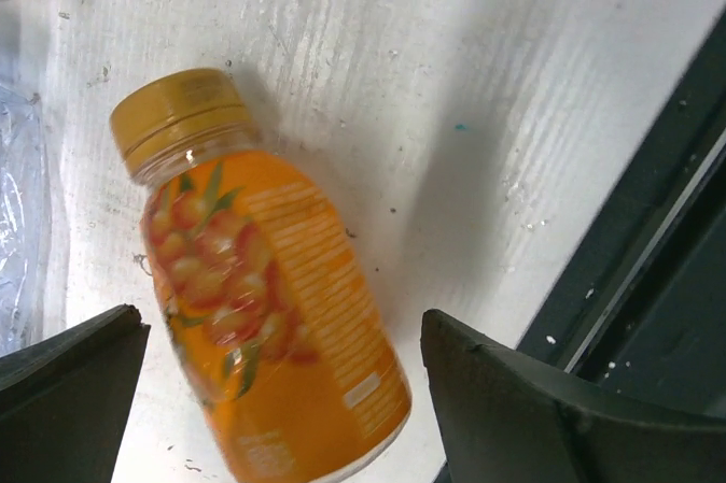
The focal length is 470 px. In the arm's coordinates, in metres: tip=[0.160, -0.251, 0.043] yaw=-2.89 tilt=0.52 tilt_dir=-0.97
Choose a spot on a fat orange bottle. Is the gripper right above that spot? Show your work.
Fat orange bottle: pixel (290, 365)
Going straight down, the gripper lands at: (279, 316)
Gap right in the picture ~ 0.009 m
Gap up in the picture ~ 0.005 m (measured in the arm's xy plane; from this camera angle, the point appears below the landing spot)
Picture right, in the arm's axes = (cos(yaw), sin(yaw)) = (cos(-2.89), sin(-2.89)) = (-0.969, -0.249)
Picture up, in the arm's axes = (-sin(yaw), cos(yaw)) = (0.249, -0.969)
Move = gap right * picture right + gap up * picture up = 0.009 * (-0.969, -0.249) + 0.005 * (0.249, -0.969) = (-0.007, -0.007) m
Target = tip + move = (0.160, -0.251) + (-0.007, -0.007) = (0.153, -0.258) m
Length of the move = sqrt((-0.007)**2 + (-0.007)**2) = 0.010 m
Lined up (within 0.02 m)? 0.010 < 0.02, so yes
